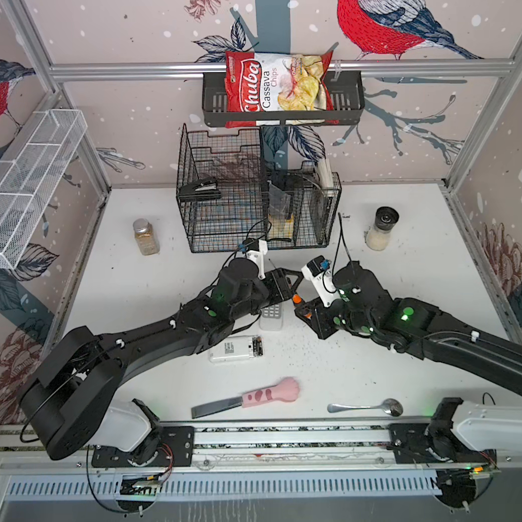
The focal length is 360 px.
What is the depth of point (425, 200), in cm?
120.8
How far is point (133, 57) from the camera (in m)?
0.926
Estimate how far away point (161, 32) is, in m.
0.900
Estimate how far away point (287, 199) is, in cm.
98.8
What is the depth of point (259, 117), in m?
0.894
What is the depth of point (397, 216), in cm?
98.7
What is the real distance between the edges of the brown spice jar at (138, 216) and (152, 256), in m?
0.126
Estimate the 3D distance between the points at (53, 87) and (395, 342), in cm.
100.2
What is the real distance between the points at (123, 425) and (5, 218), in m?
0.477
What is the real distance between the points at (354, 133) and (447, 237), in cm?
42.3
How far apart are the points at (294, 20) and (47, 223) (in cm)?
81.9
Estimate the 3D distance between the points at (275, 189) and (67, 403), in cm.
68.6
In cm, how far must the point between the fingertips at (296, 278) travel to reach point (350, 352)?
24.0
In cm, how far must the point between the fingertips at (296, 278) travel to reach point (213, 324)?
25.7
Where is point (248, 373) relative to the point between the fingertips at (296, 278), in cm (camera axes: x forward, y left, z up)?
3.8, 10.8, -23.1
